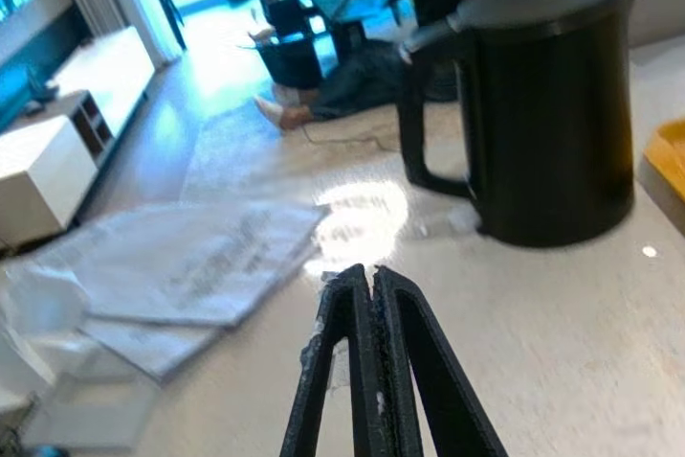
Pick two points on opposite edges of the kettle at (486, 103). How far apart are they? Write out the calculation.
Real span ≈ 17.4 cm
Endpoints: (397, 101), (630, 107)
Span in pixels = sqrt((630 - 397)^2 + (107 - 101)^2) = 233 px
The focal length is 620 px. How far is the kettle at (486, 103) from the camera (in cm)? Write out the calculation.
Depth = focal length * real span / span in pixels = 620 * 17.4 / 233 = 46.3 cm
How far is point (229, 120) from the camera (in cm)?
346.4
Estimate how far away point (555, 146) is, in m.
0.459
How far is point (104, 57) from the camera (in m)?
3.718
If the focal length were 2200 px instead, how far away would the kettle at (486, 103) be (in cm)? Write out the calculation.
Depth = focal length * real span / span in pixels = 2200 * 17.4 / 233 = 164.3 cm
